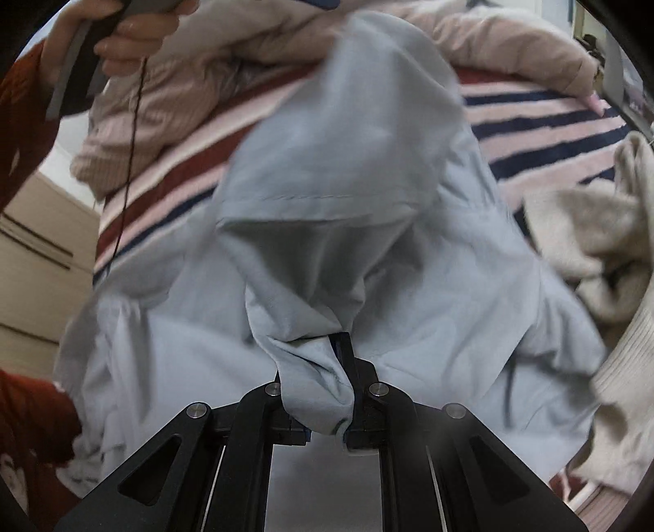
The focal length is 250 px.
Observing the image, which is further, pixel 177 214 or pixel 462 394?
pixel 177 214

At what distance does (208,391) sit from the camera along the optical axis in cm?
17.8

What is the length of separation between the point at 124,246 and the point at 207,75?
340 millimetres

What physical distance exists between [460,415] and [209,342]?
0.630 feet

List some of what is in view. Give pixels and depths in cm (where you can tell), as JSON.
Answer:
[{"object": "cream knit sweater", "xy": [604, 254]}, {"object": "pink padded jacket", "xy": [171, 107], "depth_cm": 31.1}, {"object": "striped blanket", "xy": [543, 119]}, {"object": "light blue garment", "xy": [335, 196]}]

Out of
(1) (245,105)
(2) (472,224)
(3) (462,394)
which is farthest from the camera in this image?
(1) (245,105)

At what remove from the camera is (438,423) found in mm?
60

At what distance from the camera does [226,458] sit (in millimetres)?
46

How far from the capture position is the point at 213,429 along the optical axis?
61 mm

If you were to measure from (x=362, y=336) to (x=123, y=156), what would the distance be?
53.6 centimetres

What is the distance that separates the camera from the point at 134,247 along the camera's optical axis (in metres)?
0.31

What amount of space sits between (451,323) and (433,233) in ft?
0.20

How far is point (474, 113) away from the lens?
0.26 m

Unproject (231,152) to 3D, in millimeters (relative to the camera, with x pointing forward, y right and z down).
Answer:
(321, -135, -184)

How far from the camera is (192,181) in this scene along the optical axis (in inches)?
12.55

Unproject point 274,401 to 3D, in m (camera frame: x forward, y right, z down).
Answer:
(0.073, -0.016, 0.040)

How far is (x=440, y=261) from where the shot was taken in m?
0.16

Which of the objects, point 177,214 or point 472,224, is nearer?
point 472,224
